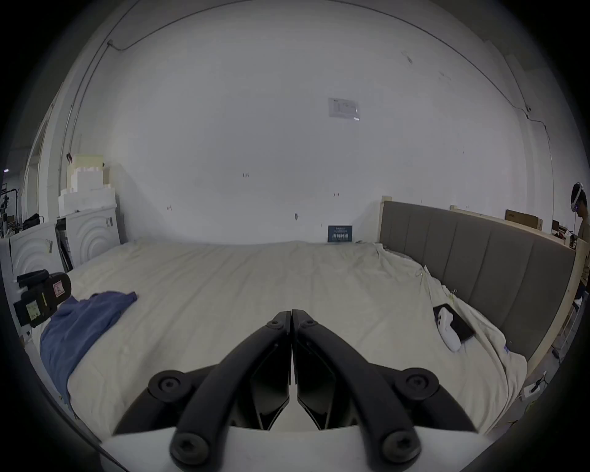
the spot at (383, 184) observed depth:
1.122 m
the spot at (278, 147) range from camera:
1.055 m
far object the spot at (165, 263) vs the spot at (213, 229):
the spot at (213, 229)
